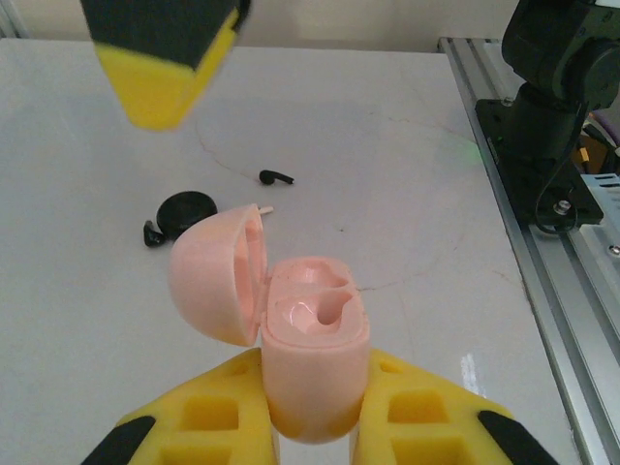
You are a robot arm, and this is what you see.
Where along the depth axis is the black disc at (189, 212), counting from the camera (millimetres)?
Depth: 310 millimetres.
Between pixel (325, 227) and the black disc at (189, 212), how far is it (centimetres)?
It comes to 11.3 centimetres.
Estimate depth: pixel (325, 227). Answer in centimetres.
Approximately 32.4 centimetres.
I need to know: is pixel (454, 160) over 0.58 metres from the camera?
No.
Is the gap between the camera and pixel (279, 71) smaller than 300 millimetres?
No.
